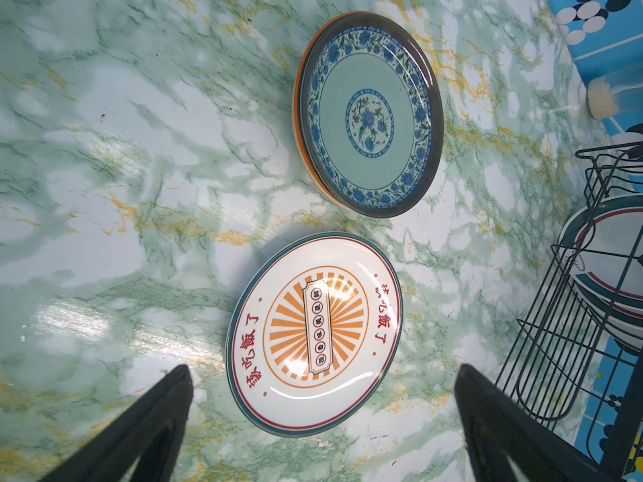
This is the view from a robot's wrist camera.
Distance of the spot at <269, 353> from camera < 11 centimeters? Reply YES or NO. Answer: NO
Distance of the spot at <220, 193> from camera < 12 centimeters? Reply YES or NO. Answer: NO
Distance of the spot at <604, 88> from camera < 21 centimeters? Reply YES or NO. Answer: NO
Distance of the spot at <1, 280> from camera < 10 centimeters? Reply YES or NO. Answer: NO
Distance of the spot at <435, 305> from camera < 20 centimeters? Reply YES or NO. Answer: NO
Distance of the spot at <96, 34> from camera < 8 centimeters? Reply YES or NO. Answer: NO
